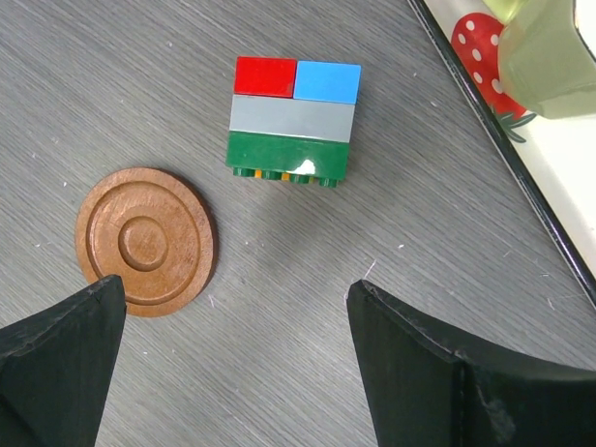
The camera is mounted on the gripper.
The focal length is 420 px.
Prompt: Under 36 cm from my fingertips to the strawberry-print tray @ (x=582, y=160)? Answer yes or no.
Response: Yes

Prompt: In which direction and by how much should the end effector translate sideways to align with the mid-table coaster @ (x=144, y=229)? (Unit: centimeters)
Response: Left 6.9 cm

Prompt: Side offset from my fingertips to the multicoloured block toy? (Unit: centimeters)
Response: Right 3.0 cm

Prompt: remaining TCP advance to the mid-table coaster @ (x=144, y=229)? (Unit: centimeters)
Response: ~11.8 cm

Prompt: What's the approach-axis offset to the multicoloured block toy from the fingertips? (Unit: centimeters)
Response: ~11.1 cm

